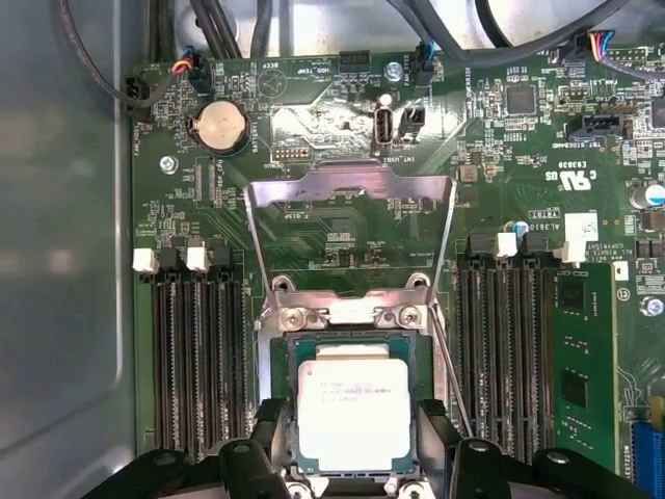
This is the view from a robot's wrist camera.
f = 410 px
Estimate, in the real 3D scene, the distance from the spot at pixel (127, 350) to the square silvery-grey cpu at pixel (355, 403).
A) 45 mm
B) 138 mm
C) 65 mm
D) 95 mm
D) 95 mm
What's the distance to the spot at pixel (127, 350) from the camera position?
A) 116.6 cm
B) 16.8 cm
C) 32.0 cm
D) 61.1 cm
B) 16.8 cm
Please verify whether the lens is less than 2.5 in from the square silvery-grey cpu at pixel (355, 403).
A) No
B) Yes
A) No
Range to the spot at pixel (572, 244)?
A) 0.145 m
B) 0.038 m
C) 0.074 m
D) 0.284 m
A) 0.145 m
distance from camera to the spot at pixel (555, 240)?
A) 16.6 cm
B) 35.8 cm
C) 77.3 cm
A) 16.6 cm
